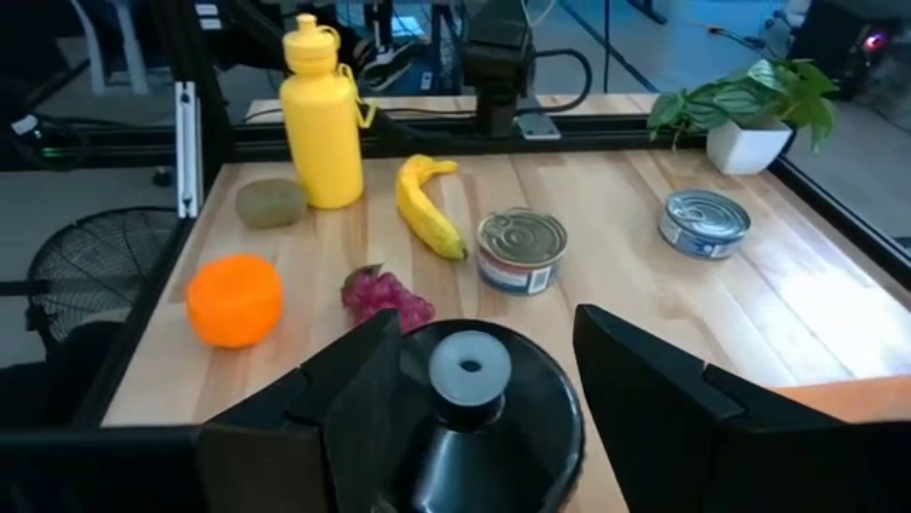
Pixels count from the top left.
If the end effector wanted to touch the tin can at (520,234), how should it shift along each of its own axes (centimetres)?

5.2 cm to the right, 8.4 cm down, 32.2 cm forward

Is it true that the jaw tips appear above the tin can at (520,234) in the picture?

no

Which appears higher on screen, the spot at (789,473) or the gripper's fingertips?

the gripper's fingertips

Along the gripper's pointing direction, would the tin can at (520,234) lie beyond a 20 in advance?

no

